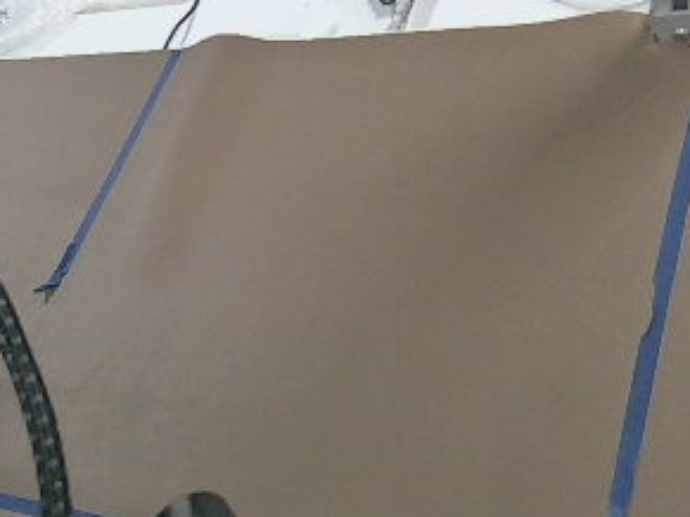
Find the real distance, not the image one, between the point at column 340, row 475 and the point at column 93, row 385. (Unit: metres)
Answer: Approximately 0.188 m
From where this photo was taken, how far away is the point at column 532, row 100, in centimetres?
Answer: Approximately 71.6 cm
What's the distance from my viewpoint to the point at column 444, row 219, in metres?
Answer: Approximately 0.679 m
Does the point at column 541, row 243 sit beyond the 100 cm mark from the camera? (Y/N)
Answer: N
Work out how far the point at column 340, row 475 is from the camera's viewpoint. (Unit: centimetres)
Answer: Approximately 58.9 cm
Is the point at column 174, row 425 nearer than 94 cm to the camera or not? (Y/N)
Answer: Y
